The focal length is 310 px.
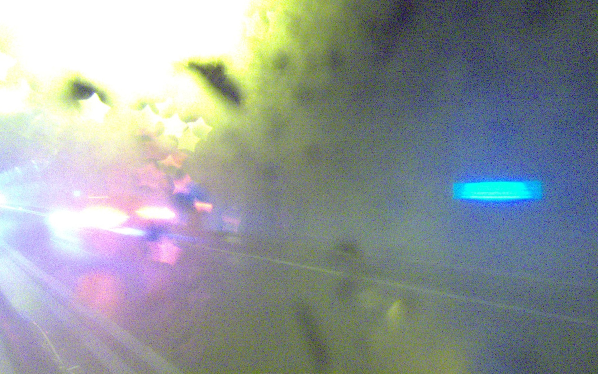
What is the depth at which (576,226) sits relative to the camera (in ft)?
15.3

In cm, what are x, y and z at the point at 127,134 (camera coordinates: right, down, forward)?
(-807, -240, 1501)

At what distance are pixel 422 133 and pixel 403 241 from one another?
2.15 meters

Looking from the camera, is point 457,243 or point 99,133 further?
point 99,133

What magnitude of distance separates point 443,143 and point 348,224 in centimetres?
266

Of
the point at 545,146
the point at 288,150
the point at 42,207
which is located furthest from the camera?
the point at 42,207

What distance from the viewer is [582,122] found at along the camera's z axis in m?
4.66

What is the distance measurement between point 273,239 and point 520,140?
5935 millimetres

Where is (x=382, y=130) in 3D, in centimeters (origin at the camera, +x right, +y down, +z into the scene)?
(191, -118, 674)

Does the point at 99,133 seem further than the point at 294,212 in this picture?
Yes

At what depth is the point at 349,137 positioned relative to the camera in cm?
729

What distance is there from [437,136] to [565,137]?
1873 mm

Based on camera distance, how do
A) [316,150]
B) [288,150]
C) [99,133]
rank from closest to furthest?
[316,150] < [288,150] < [99,133]

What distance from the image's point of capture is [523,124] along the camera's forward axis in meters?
5.14

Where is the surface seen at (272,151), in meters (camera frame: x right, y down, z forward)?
(-0.62, -0.95, 8.97)

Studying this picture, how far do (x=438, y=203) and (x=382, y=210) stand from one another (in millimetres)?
1162

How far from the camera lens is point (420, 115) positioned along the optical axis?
6187 millimetres

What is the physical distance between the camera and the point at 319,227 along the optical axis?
25.4ft

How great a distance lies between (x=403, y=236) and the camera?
20.8 feet

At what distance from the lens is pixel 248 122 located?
30.9 ft

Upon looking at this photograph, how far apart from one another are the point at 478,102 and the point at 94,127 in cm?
1682

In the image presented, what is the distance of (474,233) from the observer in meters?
5.54

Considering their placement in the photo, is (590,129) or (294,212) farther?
(294,212)
